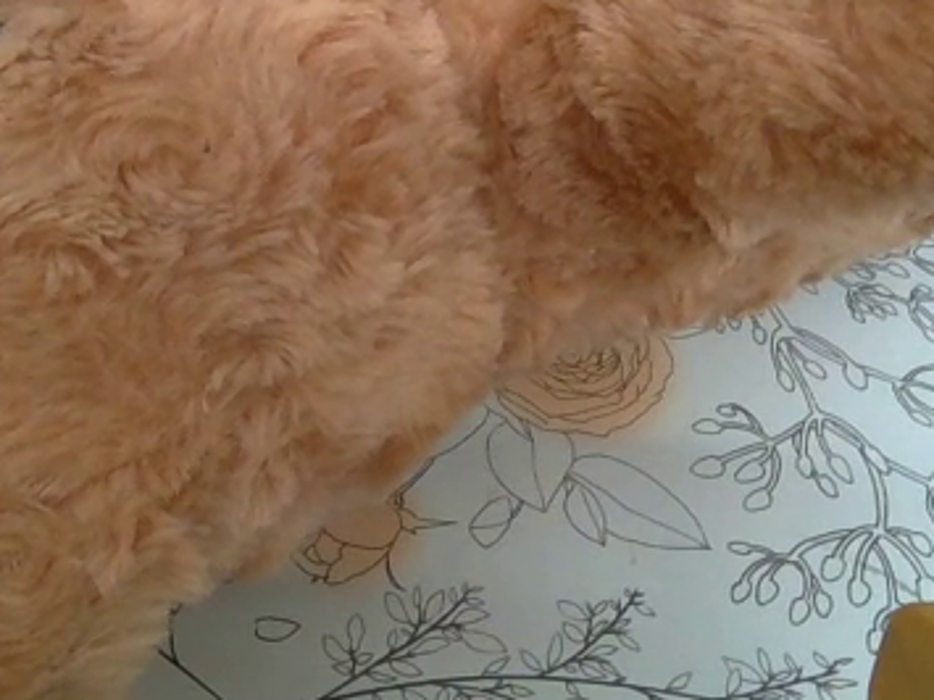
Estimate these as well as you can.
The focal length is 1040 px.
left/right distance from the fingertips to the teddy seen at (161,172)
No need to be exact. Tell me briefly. 2 centimetres to the left.
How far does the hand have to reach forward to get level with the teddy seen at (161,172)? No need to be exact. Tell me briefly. Roughly 3 centimetres ahead of the tips.
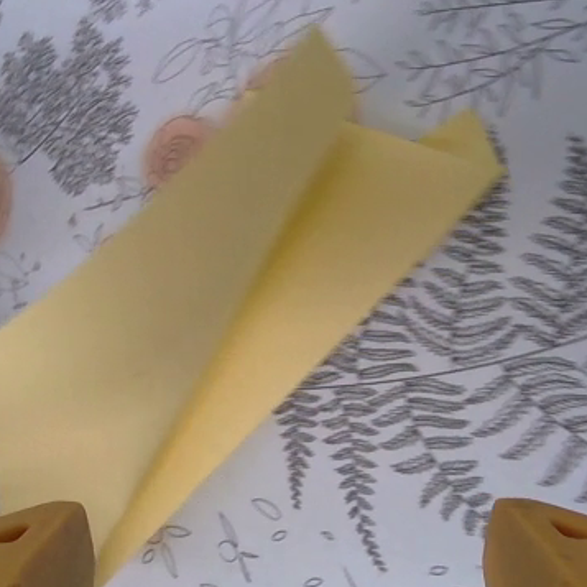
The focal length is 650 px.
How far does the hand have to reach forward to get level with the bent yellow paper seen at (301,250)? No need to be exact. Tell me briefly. Roughly 9 centimetres ahead of the tips.
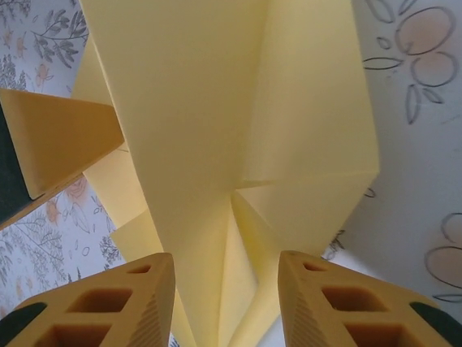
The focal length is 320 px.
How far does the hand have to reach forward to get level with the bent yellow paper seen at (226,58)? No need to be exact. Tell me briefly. Roughly 4 centimetres ahead of the tips.
